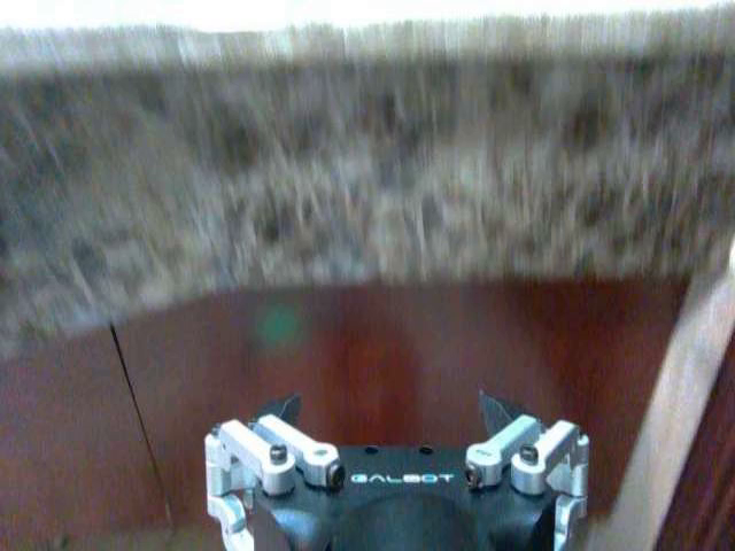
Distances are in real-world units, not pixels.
d(pixel (128,295), pixel (393,265)) = 10.7 in.
pixel (128,295) depth from viewpoint = 14.7 in.
pixel (393,265) distance to camera = 15.5 in.
